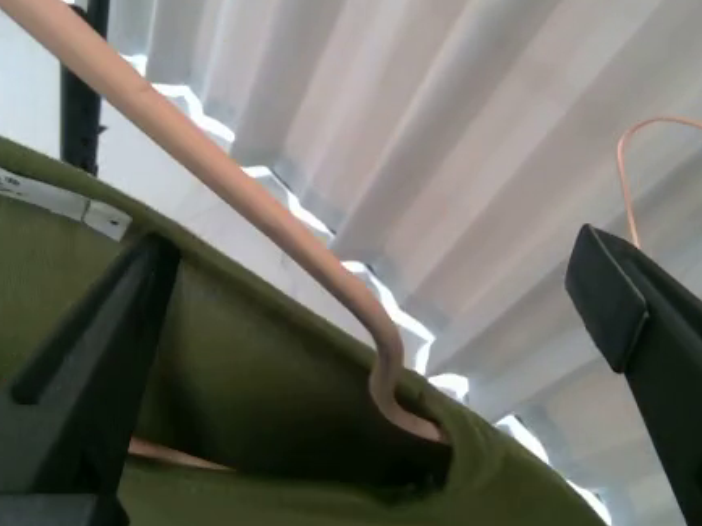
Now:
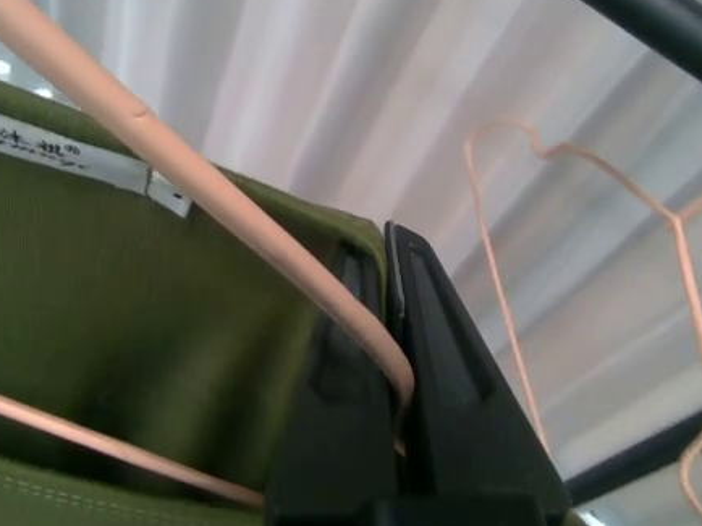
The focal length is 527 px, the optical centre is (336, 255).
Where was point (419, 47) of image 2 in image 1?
[541, 37]
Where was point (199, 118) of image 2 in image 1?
[296, 95]
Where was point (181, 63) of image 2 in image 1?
[286, 38]
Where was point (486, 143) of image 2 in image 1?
[602, 146]
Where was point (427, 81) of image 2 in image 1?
[545, 74]
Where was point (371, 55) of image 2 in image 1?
[486, 42]
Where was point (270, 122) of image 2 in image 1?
[368, 104]
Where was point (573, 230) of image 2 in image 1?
[689, 251]
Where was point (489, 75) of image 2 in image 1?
[617, 72]
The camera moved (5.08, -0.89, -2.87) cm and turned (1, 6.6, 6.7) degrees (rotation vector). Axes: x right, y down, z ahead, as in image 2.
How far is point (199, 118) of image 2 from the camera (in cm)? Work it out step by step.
In image 1: (296, 95)
Lens distortion: small
With the camera's turn undone = (296, 95) rotated by (-1, -6.6, -6.7) degrees = (216, 112)
Parallax in x = 216 - 199 = 17 px
Pixels from centre = 216 - 336 = -120 px
Depth = (focal length * move right - pixels from centre * move ahead) / parallax = (527 * 5.08 - (-120) * (-2.87)) / 17 = (2677.16 - 344.4) / 17 = 2332.76 / 17 = 137.2 cm
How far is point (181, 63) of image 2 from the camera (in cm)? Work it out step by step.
In image 1: (286, 38)
Lens distortion: small
With the camera's turn undone = (286, 38) rotated by (-1, -6.6, -6.7) degrees = (199, 55)
Parallax in x = 199 - 181 = 18 px
Pixels from centre = 199 - 336 = -137 px
Depth = (focal length * move right - pixels from centre * move ahead) / parallax = (527 * 5.08 - (-137) * (-2.87)) / 18 = (2677.16 - 393.19) / 18 = 2283.97 / 18 = 126.9 cm
